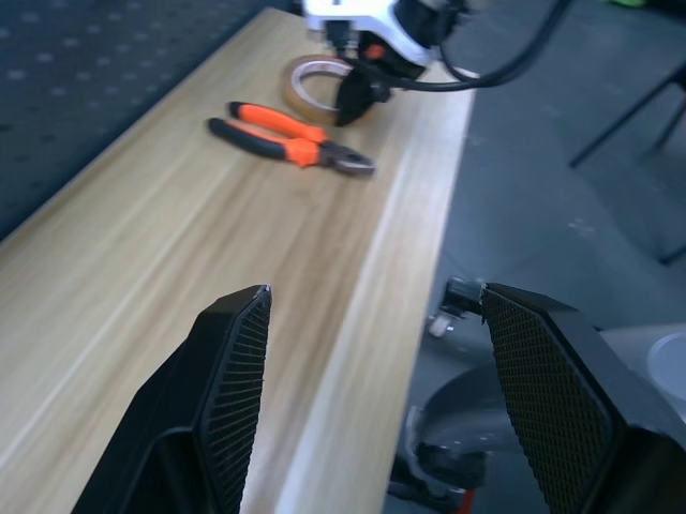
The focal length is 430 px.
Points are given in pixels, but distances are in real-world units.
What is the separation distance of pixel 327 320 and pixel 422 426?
299 mm

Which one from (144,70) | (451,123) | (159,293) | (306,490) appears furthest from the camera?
(451,123)

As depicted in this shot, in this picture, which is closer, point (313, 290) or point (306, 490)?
point (306, 490)

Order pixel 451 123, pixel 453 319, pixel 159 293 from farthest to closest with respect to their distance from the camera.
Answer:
pixel 453 319 → pixel 451 123 → pixel 159 293

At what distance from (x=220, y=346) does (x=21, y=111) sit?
0.292 meters

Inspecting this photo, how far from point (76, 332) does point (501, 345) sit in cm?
25.9

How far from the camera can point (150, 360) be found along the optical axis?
0.839 ft

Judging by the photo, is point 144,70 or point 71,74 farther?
point 144,70

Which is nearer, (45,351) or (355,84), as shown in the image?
(45,351)

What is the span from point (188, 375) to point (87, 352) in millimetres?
230

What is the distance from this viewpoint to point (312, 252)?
324 mm

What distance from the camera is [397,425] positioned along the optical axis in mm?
258

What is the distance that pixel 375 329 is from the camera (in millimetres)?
294

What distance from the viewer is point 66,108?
0.992 feet

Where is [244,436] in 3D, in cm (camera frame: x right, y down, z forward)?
(-1.8, 3.2, 7.7)

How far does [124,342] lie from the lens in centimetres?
26.0

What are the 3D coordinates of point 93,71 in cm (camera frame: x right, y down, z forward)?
(-18.6, -14.1, 31.3)

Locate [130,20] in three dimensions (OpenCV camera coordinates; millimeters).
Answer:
(-167, -188, 329)

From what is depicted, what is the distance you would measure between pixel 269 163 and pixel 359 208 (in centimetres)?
9.0

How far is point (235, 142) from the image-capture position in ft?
1.227

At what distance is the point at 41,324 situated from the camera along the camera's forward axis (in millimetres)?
258

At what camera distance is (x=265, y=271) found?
30.6cm

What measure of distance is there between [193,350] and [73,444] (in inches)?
8.32
